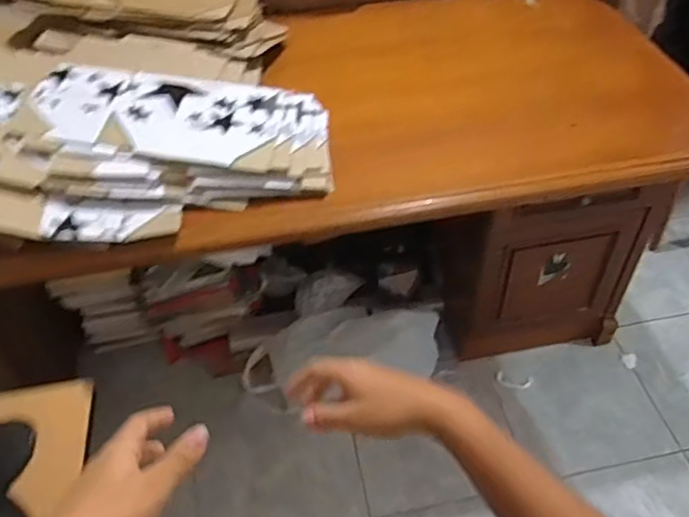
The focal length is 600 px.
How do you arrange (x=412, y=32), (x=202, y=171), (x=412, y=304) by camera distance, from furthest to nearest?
(x=412, y=304), (x=412, y=32), (x=202, y=171)

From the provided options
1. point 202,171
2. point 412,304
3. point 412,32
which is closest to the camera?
point 202,171

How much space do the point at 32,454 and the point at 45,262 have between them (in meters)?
0.374

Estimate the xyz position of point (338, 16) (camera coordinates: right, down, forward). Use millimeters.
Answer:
(-12, -574, 1487)

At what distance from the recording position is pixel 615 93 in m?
1.177

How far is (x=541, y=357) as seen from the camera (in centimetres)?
156.0

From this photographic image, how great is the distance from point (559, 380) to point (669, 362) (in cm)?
30.5

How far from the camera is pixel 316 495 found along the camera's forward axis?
4.602ft

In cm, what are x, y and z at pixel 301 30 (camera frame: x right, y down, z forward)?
(-10.0, -54.7, 150.7)

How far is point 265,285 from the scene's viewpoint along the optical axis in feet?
5.334

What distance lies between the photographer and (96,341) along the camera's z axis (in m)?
1.712

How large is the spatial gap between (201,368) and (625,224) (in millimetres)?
1155

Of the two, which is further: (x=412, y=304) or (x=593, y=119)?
(x=412, y=304)

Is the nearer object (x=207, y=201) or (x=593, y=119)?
(x=207, y=201)

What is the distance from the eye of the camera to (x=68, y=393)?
0.793m

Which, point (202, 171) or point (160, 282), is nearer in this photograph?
point (202, 171)

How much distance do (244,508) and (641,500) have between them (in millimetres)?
934

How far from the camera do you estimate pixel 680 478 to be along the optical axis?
1336 millimetres

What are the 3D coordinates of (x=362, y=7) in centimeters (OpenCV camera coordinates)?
(4.6, -59.4, 148.0)

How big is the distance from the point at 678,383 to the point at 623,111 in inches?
30.49

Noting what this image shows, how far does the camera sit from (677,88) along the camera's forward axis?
112.3cm

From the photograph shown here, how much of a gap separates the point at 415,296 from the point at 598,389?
0.541 meters

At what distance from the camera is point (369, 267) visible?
5.747 feet
